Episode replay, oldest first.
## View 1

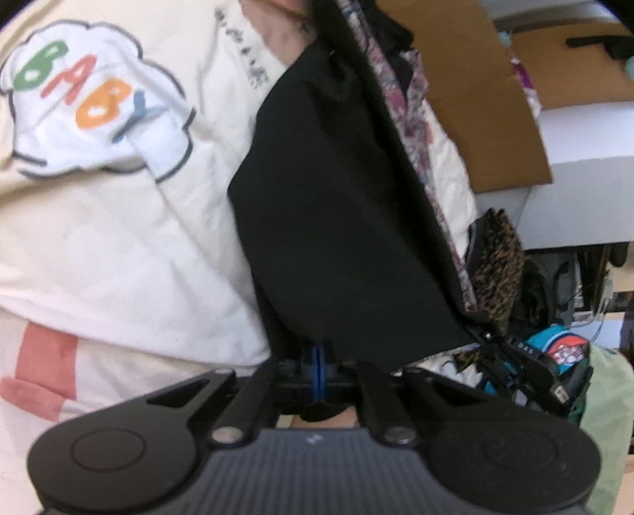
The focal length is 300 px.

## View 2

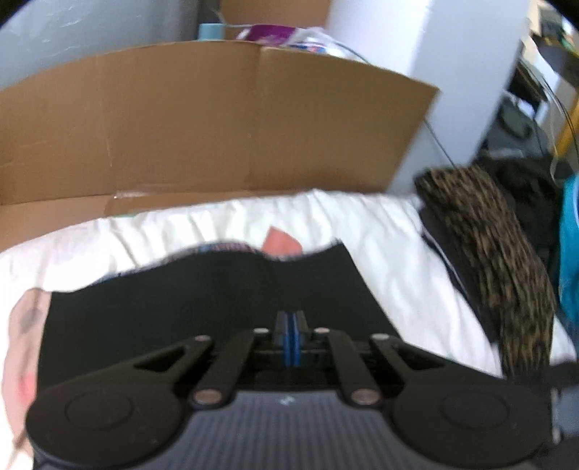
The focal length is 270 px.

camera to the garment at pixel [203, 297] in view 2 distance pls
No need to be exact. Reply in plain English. About 19 cm.
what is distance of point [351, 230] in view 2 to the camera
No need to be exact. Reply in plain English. Roughly 33 cm from the viewpoint.
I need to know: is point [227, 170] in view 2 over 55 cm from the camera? No
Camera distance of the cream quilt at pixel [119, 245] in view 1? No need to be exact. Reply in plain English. Somewhere near 13 cm.
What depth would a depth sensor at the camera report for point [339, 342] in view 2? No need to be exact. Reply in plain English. It's about 9 cm away.
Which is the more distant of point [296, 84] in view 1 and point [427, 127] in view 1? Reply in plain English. Looks like point [427, 127] in view 1.
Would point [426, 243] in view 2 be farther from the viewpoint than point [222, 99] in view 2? Yes
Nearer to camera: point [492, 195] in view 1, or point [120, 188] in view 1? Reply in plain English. The closer one is point [120, 188] in view 1.
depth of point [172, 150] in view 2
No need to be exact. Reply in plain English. Estimated at 31 cm.
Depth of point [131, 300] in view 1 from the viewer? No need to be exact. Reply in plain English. Roughly 14 cm.
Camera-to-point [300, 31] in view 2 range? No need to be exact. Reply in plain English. Somewhere near 26 cm.
